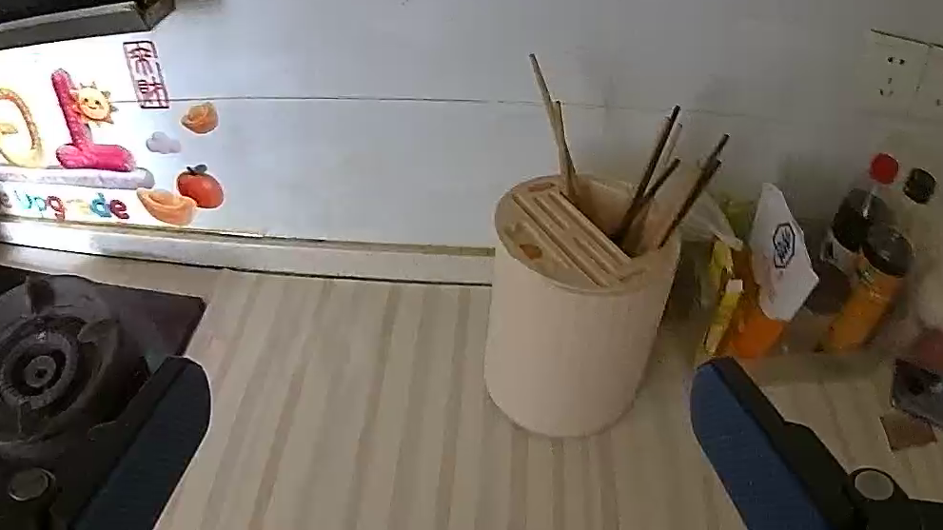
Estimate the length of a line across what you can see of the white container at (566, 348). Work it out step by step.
Actual size ~ 13.4 cm
Edge pixels: (492, 298), (657, 327)
Size in the image = sqrt((657 - 492)**2 + (327 - 298)**2) = 168 px
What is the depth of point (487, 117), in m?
0.544
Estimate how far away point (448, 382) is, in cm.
55.2
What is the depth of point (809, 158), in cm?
52.9
